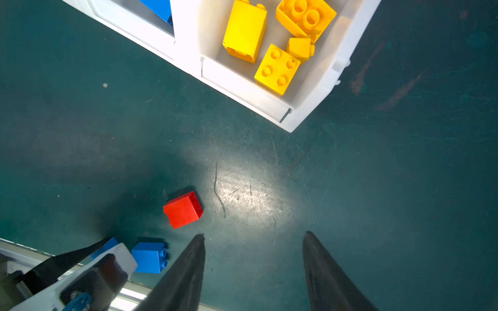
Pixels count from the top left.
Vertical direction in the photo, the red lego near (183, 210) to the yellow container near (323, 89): up.
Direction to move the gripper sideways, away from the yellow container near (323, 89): left.
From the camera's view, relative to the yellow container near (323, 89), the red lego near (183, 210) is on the left.
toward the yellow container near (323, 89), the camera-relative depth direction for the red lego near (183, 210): closer
